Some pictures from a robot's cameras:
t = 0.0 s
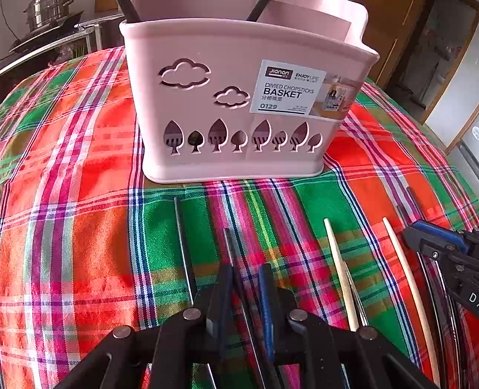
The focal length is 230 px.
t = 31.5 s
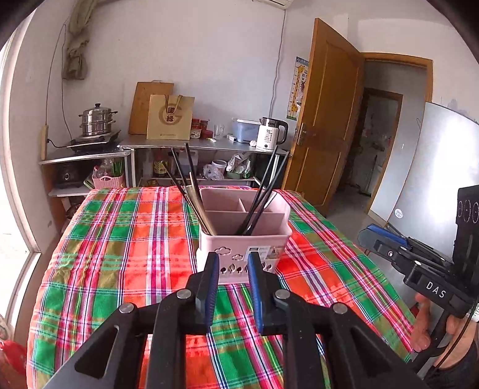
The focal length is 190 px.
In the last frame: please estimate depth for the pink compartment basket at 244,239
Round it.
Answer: Approx. 27cm
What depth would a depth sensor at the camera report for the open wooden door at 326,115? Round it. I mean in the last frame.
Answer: Approx. 138cm
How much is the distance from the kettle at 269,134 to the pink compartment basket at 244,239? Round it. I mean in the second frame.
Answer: Approx. 112cm
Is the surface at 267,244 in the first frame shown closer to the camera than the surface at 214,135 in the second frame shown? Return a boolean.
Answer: True
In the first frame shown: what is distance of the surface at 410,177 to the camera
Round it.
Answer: Approx. 20cm
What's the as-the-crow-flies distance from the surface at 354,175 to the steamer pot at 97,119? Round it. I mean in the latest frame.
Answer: Approx. 395cm
